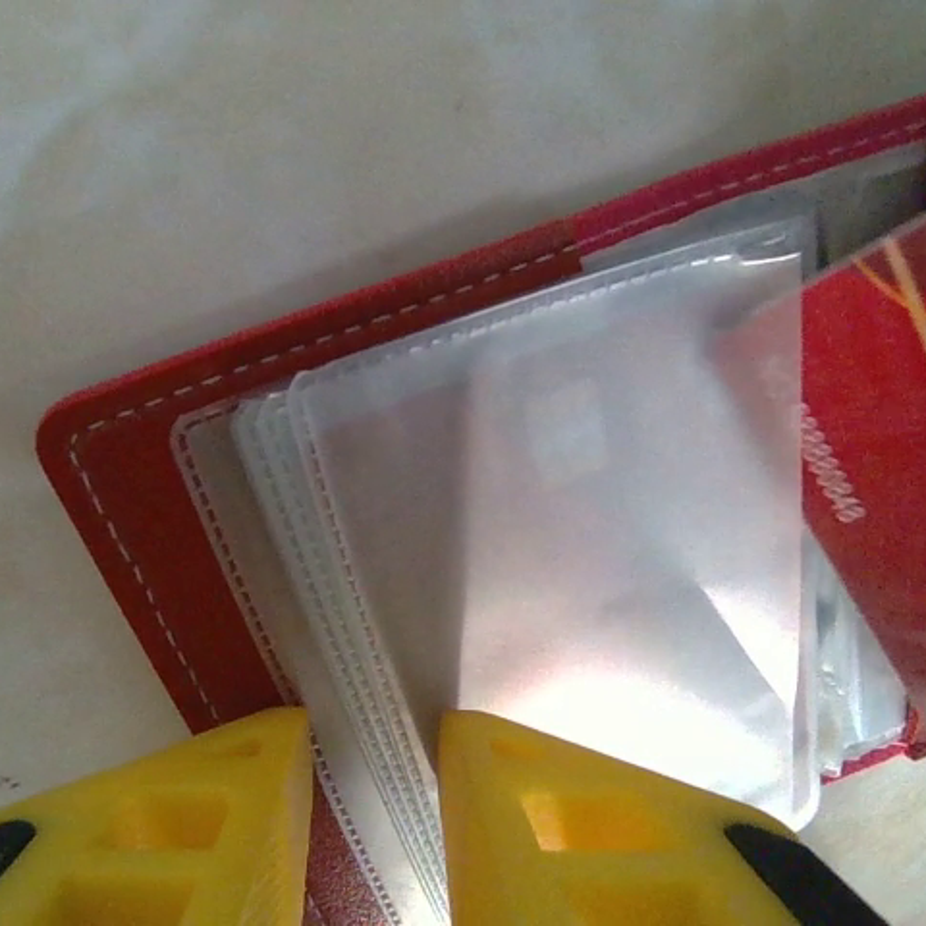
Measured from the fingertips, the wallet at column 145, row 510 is 4.1 centimeters away.
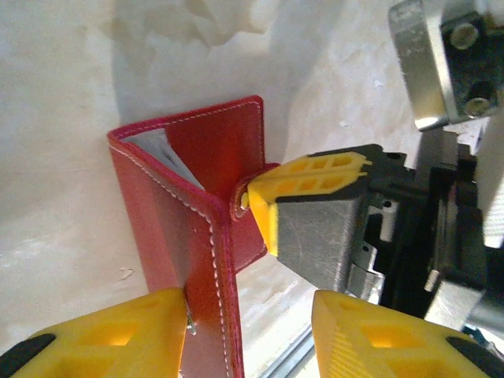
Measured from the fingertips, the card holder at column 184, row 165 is 6.8 centimeters away.
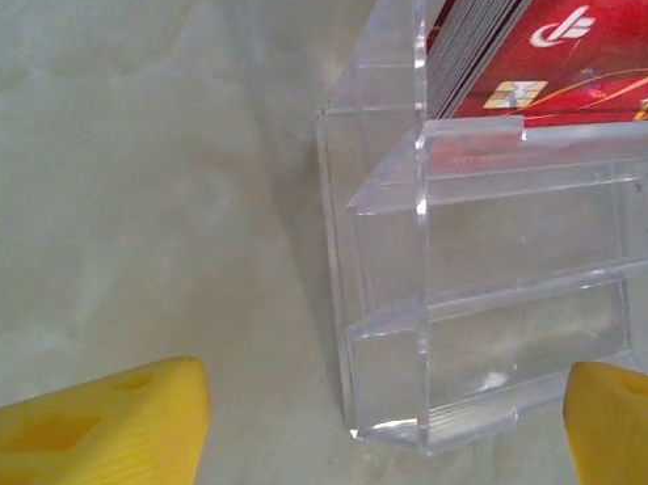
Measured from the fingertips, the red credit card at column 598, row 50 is 7.3 centimeters away.
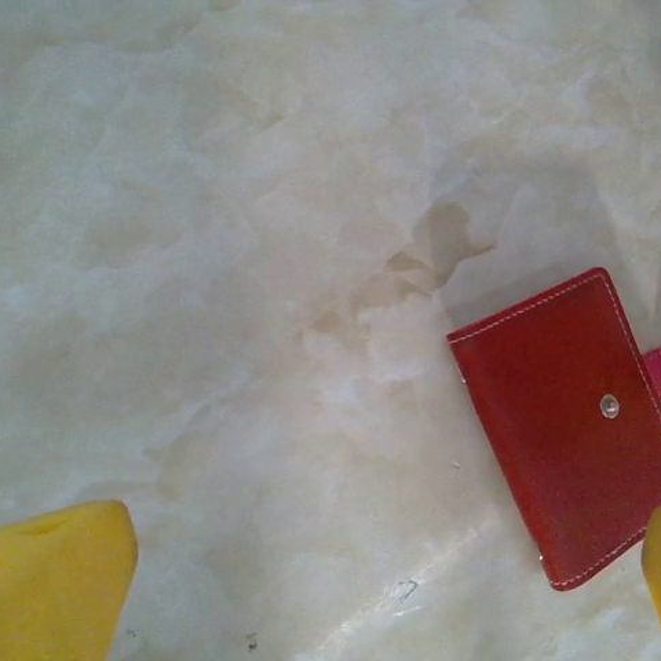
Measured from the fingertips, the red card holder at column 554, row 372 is 13.0 centimeters away.
